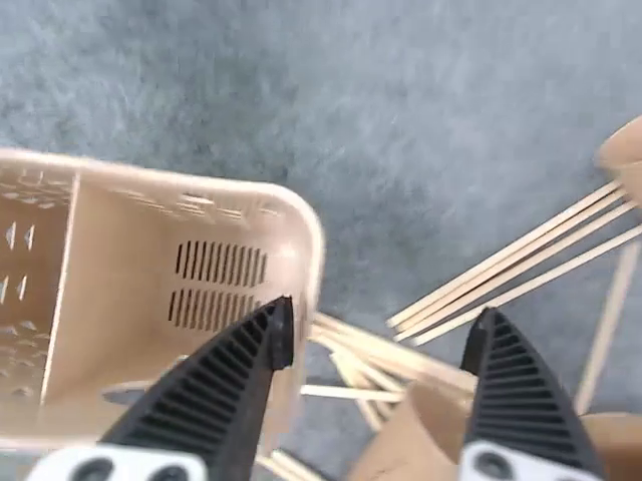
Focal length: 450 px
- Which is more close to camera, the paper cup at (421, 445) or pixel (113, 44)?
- The paper cup at (421, 445).
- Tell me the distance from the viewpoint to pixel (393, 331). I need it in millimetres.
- ~291mm.
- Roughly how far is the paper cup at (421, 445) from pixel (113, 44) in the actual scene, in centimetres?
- ~28.8cm.
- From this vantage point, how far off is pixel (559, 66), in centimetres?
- ~30.9cm.
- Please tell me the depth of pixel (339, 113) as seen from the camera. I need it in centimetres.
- ~29.4cm.
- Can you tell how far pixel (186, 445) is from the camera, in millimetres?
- ~81mm.
